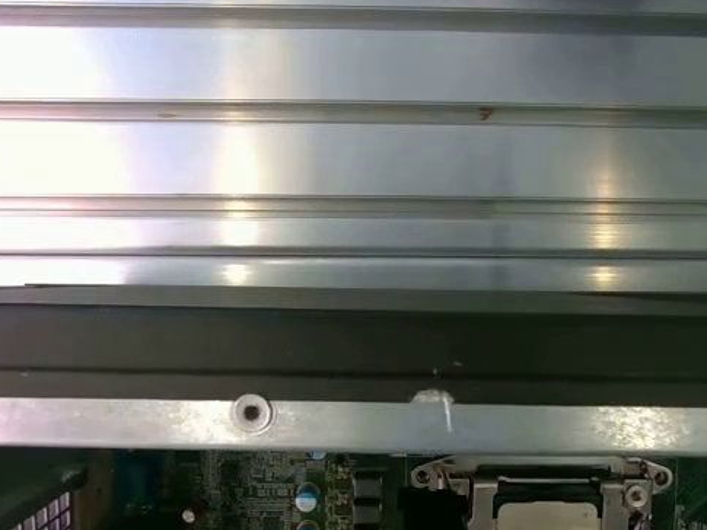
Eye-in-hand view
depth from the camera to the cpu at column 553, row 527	21 cm
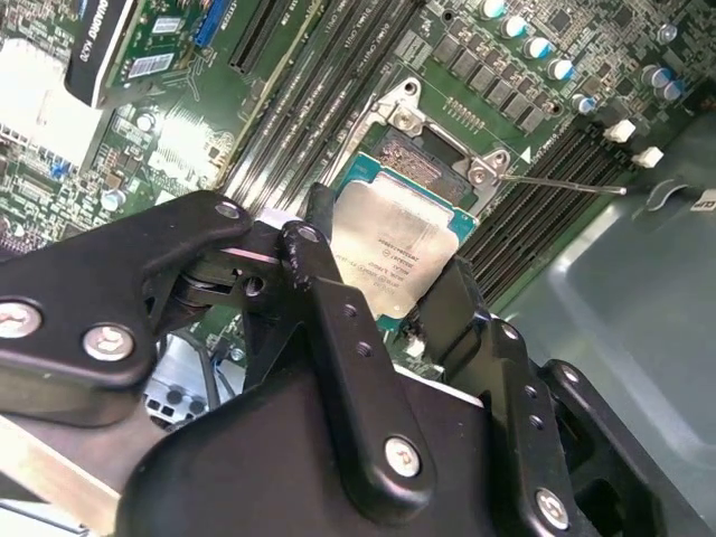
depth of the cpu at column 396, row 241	14 cm
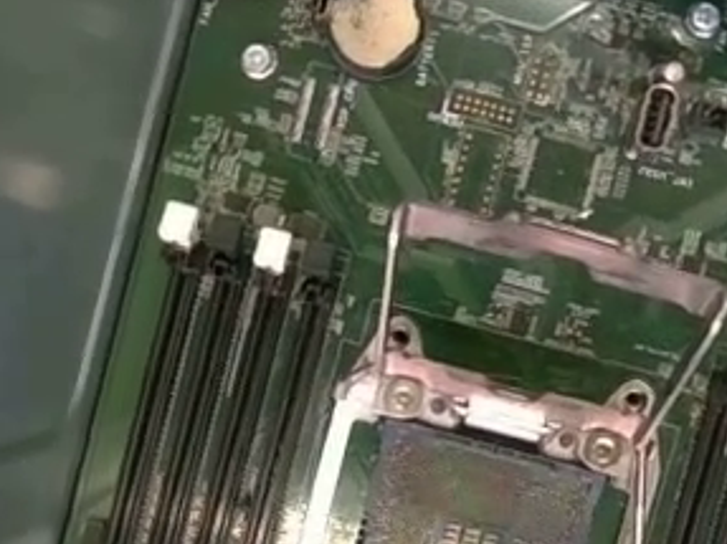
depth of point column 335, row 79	24 cm
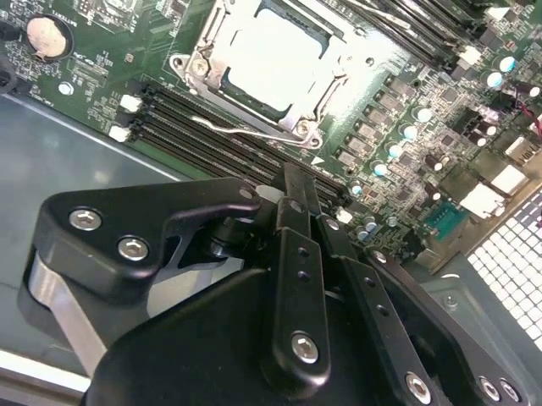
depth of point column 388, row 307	9 cm
